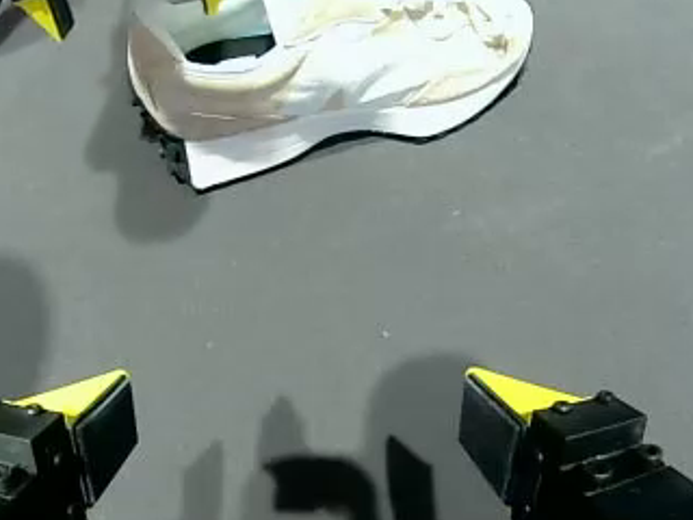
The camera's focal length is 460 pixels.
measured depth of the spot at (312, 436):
230mm.
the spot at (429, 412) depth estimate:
233mm.
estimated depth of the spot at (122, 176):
300mm.
